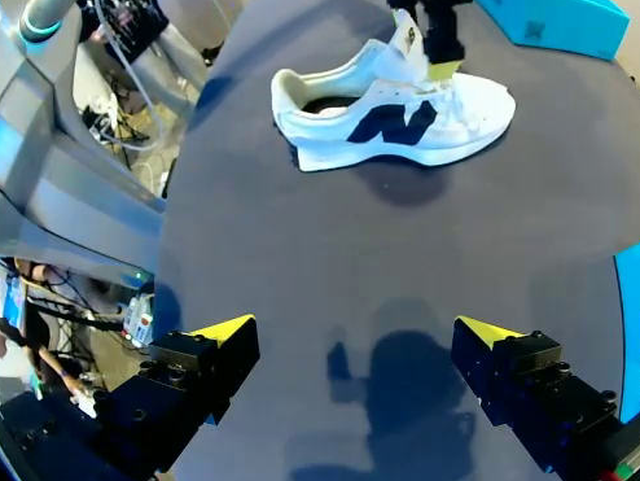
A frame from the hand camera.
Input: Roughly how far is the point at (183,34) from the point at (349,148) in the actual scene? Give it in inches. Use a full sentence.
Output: Going straight from the point at (183,34) to the point at (349,148) covers 101.1 inches.
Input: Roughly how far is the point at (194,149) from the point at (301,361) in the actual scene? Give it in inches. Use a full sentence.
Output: Going straight from the point at (194,149) to the point at (301,361) covers 15.0 inches.
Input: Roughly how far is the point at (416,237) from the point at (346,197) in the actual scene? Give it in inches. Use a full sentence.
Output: Going straight from the point at (416,237) to the point at (346,197) covers 3.7 inches.
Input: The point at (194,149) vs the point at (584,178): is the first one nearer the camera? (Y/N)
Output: N.
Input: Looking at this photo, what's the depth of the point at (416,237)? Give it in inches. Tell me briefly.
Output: The point at (416,237) is at a depth of 10.9 inches.
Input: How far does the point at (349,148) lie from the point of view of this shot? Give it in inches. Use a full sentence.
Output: Seen from the camera, the point at (349,148) lies at a depth of 11.6 inches.
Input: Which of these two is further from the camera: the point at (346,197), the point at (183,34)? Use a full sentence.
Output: Of the two, the point at (346,197) and the point at (183,34), the farther is the point at (183,34).
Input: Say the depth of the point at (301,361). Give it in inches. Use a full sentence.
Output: From the look of it, the point at (301,361) is 10.9 inches from the camera.
